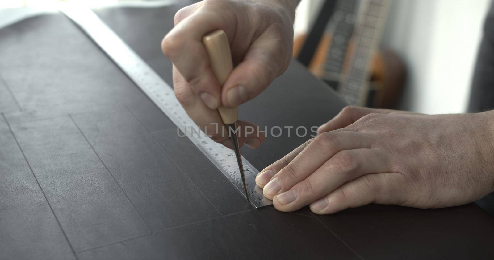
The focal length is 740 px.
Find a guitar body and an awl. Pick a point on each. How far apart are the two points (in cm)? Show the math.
Guitar body: at (379, 72), depth ≈ 149.7 cm
Awl: at (222, 73), depth ≈ 59.9 cm
Offset across the image ≈ 29.8 cm
Depth offset = 149.7 − 59.9 = 89.8 cm
Straight-line distance = √(offset across the image² + depth offset²) = √(29.8² + 89.8²) = 94.6 cm
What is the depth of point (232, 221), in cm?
60.7
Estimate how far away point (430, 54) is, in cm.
143.4
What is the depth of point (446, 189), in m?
0.65
